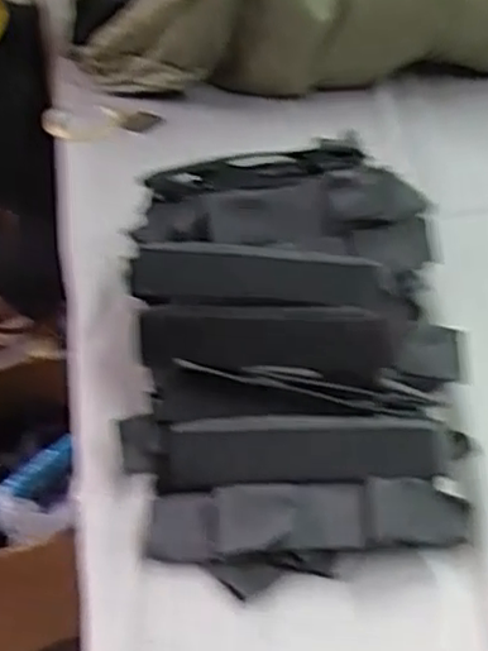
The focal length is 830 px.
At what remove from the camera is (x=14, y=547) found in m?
1.14

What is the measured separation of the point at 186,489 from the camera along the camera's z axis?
0.58 meters

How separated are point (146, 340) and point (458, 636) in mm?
304

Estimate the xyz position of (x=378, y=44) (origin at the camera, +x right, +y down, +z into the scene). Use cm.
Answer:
(17.6, -36.6, 108.8)

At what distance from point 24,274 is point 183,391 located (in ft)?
4.04

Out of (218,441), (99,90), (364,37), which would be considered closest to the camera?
(218,441)

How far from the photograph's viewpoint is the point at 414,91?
1106 millimetres

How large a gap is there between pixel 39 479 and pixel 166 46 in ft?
2.12

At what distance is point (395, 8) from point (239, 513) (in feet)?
2.38

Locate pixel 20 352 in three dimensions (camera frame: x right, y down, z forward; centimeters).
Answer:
(-45.1, 5.4, 169.8)

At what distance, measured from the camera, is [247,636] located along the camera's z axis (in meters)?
0.53

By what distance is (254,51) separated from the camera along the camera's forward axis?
42.28 inches

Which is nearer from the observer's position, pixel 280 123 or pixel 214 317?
pixel 214 317

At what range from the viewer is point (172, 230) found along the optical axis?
0.65 m

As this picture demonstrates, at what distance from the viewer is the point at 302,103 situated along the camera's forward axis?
112.2 centimetres

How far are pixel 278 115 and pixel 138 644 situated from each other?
770mm

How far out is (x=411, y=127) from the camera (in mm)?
1072

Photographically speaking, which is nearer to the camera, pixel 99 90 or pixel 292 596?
pixel 292 596

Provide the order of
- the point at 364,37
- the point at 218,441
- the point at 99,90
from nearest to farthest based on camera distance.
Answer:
the point at 218,441
the point at 364,37
the point at 99,90

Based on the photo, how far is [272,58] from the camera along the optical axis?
1.08 meters

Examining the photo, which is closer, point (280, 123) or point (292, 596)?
point (292, 596)

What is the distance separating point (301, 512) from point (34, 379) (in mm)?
979

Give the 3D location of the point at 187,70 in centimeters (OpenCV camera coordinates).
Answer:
(-7.2, -33.0, 108.5)
